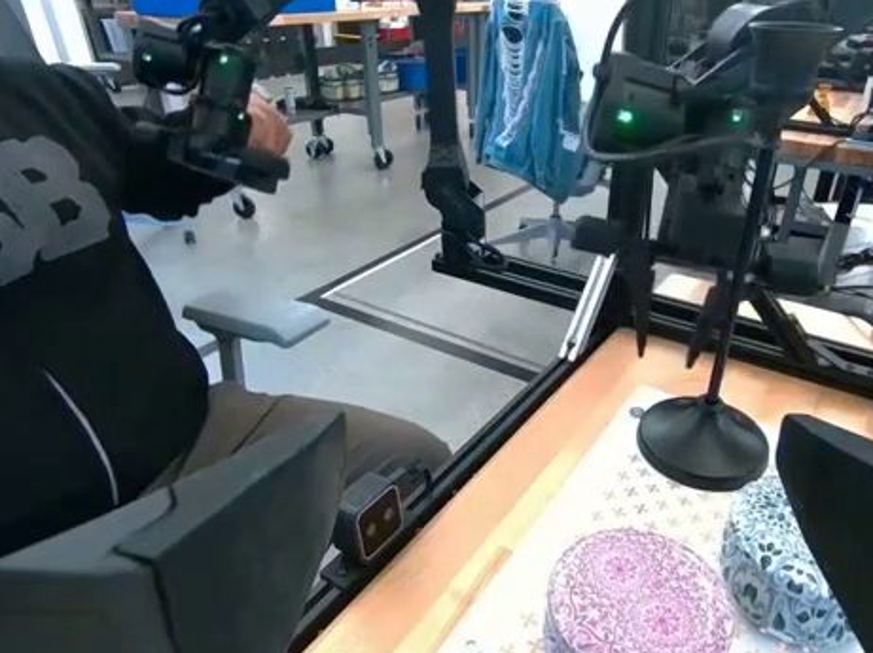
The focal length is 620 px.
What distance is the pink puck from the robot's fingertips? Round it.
0.11 m.
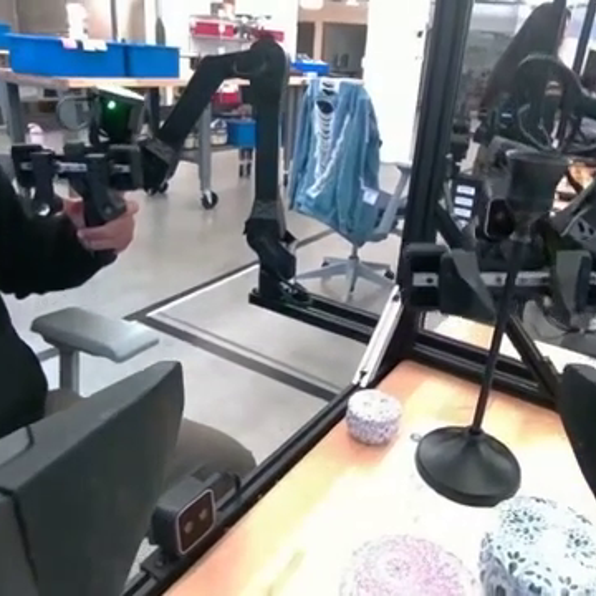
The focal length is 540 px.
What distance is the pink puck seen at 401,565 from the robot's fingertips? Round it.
0.16 m.
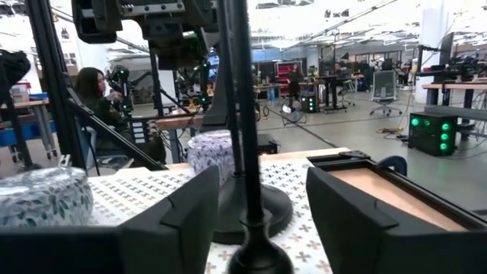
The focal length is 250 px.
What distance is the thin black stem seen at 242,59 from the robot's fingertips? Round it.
0.05 m.
